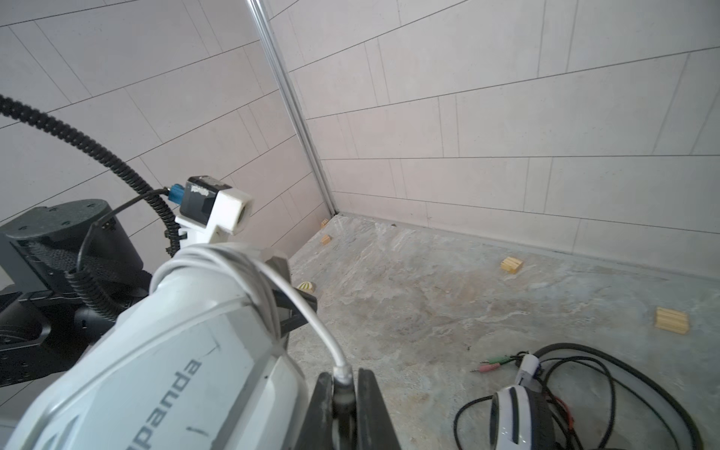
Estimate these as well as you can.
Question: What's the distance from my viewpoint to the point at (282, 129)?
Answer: Approximately 82.1 cm.

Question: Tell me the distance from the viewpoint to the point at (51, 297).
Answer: I'd say 19.7 cm.

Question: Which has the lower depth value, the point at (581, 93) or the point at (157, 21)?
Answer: Should be the point at (581, 93).

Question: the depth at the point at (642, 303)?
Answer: The depth is 42.7 cm.

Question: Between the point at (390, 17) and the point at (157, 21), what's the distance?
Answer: I'd say 51.7 cm.

